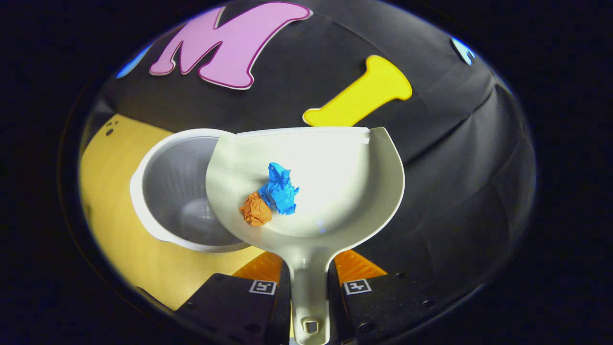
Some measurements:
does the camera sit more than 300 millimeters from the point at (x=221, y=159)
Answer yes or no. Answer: no
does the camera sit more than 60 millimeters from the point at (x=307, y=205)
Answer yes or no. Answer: yes
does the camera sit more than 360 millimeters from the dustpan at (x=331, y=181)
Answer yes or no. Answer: no
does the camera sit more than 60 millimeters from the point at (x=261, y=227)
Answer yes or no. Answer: yes
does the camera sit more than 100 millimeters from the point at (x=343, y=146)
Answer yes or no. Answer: yes
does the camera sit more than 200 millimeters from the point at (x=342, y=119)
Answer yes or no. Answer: yes
